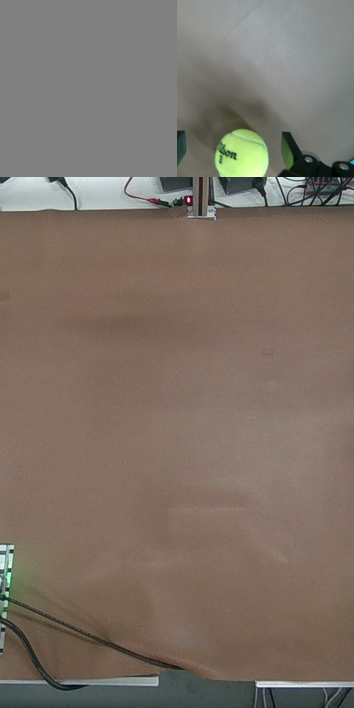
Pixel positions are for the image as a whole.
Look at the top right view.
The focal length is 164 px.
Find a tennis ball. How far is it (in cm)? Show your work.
Location: (241, 152)
Endpoints: (215, 153), (268, 153)
Size in the image = 268 - 215 = 53 px
Physical size ≈ 5.9 cm
Distance from the camera = focal length * physical size / size in the image = 164 * 5.9 / 53 = 18.3 cm
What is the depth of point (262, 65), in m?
0.223
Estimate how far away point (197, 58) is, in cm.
22.1
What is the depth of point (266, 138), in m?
0.238
